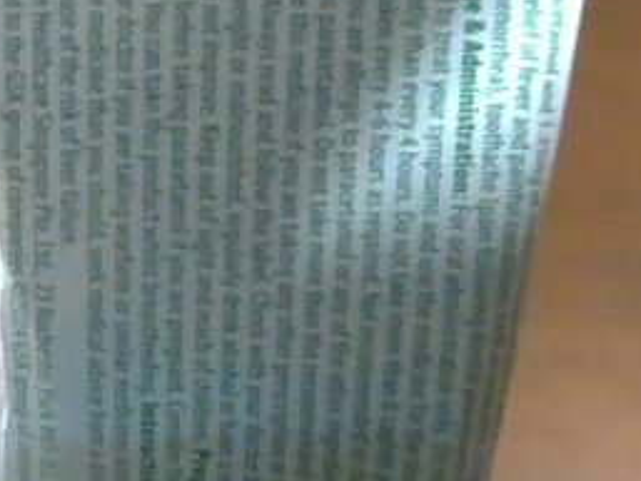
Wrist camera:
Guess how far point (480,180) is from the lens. The camera is 6.8 centimetres from point (480,180).
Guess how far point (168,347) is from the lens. The camera is 6.8 centimetres from point (168,347).
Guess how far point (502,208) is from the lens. The camera is 6.9 centimetres from point (502,208).
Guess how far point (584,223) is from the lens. The camera is 33.6 centimetres from point (584,223).
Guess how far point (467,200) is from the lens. The camera is 6.8 centimetres from point (467,200).
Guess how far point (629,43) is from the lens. The camera is 33.5 centimetres from point (629,43).
